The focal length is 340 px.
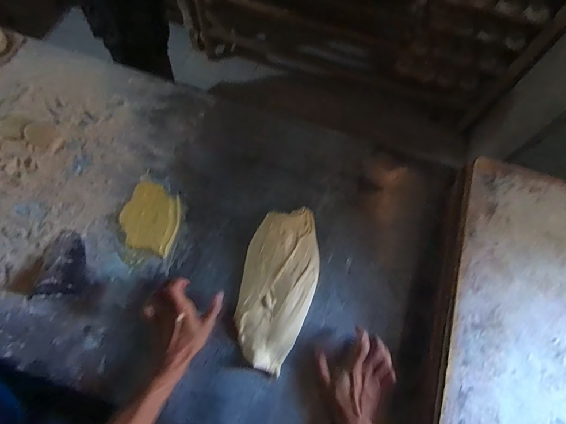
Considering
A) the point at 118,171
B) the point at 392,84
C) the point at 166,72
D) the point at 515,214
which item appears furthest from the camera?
the point at 392,84

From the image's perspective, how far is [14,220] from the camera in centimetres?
66.7

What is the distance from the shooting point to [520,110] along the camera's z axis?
1393 millimetres

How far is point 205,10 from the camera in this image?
167.7 cm

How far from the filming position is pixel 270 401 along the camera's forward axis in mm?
576

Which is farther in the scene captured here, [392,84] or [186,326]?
[392,84]

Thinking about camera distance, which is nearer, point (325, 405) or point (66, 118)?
point (325, 405)

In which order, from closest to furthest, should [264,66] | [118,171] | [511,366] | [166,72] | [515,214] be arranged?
1. [511,366]
2. [515,214]
3. [118,171]
4. [166,72]
5. [264,66]

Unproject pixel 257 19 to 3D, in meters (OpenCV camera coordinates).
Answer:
(-0.132, -1.026, 1.803)

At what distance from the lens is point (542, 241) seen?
0.592 metres

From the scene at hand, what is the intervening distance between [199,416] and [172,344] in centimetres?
13.4

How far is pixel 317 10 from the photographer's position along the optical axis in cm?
176.6

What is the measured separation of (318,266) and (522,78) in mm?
1382

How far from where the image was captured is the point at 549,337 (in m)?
0.540

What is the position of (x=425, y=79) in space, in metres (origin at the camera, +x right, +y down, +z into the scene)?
(0.707, -0.658, 1.664)

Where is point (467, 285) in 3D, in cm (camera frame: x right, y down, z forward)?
(31.1, 12.4, 56.4)

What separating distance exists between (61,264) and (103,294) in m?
0.094

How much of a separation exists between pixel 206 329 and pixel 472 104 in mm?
1603

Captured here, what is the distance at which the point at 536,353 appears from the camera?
53.4cm

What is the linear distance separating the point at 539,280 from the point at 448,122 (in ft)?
4.317

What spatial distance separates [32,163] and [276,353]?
618 mm

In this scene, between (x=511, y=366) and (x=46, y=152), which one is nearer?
(x=511, y=366)

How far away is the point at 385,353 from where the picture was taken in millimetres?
557
